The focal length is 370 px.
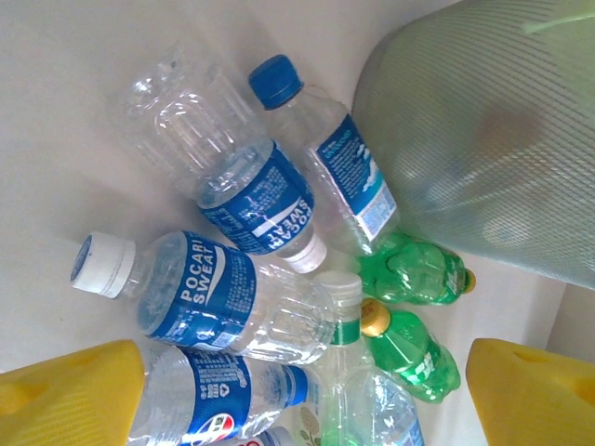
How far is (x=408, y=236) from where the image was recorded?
33.0cm

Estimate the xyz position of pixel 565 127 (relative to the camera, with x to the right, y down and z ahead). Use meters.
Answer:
(0.136, -0.048, 0.184)

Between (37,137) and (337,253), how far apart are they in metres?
0.232

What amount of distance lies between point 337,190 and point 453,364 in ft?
0.808

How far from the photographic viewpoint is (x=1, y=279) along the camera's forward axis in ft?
0.625

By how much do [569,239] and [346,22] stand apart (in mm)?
229

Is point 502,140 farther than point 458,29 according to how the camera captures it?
No

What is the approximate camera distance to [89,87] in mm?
202

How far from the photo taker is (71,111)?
0.650 feet

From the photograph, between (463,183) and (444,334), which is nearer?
(463,183)

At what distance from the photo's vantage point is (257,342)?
220mm

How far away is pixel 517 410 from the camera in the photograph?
74 mm

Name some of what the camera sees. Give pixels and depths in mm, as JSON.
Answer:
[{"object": "green bottle", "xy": [414, 353], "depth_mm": 327}]

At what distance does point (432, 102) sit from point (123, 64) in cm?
19.9

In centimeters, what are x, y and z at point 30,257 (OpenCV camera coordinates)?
(-14.6, 1.9, 19.7)

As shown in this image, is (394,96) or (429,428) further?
(429,428)

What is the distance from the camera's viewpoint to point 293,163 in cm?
22.7

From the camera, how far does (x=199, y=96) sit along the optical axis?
0.193 meters
